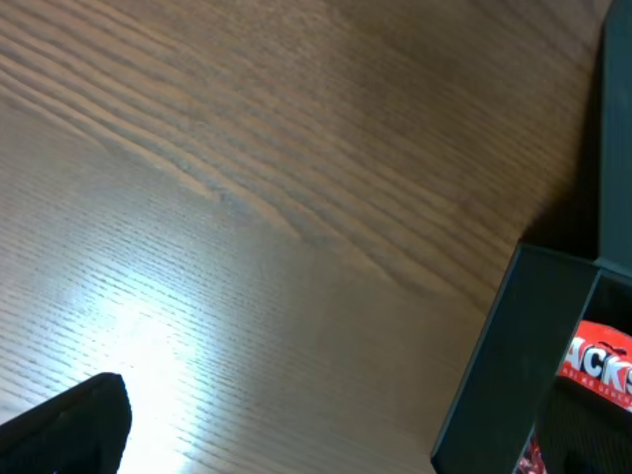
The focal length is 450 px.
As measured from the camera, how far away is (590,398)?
0.255 feet

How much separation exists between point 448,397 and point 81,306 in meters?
0.268

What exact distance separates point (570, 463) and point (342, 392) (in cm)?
25.5

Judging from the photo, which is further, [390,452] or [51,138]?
[390,452]

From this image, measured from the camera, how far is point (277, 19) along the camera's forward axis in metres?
0.283

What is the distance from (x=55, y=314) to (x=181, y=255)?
90mm

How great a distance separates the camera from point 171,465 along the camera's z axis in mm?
320

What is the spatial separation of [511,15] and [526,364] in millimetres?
230

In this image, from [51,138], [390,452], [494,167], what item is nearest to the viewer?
[51,138]

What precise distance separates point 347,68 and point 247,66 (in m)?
0.065

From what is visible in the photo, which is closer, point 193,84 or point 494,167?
point 193,84

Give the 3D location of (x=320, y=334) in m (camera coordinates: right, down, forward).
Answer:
(0.003, 0.069, 0.317)

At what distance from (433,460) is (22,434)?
0.335 metres

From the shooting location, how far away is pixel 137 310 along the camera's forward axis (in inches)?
11.87

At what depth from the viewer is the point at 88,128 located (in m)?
0.281

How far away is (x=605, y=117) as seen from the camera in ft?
0.907

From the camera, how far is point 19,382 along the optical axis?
0.986 feet

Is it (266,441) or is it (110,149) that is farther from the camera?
(266,441)

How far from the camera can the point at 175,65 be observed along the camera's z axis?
0.281m

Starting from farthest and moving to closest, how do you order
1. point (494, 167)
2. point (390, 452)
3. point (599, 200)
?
point (390, 452)
point (494, 167)
point (599, 200)

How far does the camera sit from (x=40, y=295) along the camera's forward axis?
0.963 feet

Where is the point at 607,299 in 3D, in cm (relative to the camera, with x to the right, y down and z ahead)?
(22.1, 4.7, 32.9)

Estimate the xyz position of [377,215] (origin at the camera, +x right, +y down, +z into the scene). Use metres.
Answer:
(0.043, -0.015, 0.308)
